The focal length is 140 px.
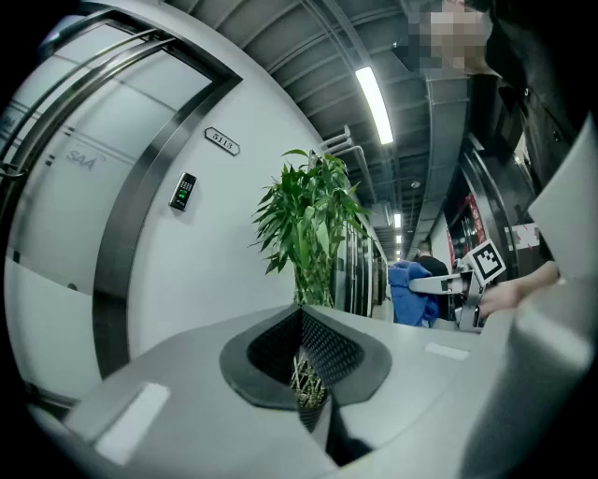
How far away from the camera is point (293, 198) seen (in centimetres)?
70.1

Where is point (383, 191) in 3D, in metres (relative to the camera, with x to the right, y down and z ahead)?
(2.058, -1.105, 2.996)

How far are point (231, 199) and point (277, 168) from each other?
1.807ft

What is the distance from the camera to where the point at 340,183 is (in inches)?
24.49

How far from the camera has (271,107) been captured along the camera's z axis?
3.780 feet

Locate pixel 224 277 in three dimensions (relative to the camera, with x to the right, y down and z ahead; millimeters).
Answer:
(-404, 222, 713)

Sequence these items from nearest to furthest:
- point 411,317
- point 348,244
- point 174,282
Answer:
point 411,317 → point 174,282 → point 348,244

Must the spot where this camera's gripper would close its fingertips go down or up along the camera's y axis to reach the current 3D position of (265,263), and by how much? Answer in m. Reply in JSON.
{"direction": "down", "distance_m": 0.128}

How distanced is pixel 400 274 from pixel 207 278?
792 millimetres

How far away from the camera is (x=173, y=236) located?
0.533 meters

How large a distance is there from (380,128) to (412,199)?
2416 millimetres

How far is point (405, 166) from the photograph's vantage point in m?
2.238

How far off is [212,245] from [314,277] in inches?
21.90

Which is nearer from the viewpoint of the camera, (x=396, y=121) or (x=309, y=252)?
(x=309, y=252)

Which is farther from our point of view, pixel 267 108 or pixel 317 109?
pixel 317 109

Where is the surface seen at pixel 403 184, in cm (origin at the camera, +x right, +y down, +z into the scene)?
(239.7, -119.7, 266.3)

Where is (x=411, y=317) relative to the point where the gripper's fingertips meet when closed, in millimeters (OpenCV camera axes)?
(211, 102, 96)

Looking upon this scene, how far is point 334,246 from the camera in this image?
71.2cm

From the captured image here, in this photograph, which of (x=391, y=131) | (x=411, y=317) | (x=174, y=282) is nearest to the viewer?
(x=411, y=317)

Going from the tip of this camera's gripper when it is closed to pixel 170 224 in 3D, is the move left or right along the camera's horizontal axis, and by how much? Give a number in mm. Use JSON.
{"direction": "left", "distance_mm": 603}

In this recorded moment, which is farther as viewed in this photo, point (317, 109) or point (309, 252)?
point (317, 109)

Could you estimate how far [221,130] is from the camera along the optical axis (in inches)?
29.35

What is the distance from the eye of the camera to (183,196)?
558 millimetres

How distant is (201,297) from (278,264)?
1.562 ft

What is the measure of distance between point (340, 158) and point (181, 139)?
263.7cm

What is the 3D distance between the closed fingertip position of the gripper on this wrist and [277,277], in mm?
964

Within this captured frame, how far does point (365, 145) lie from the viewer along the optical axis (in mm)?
2090
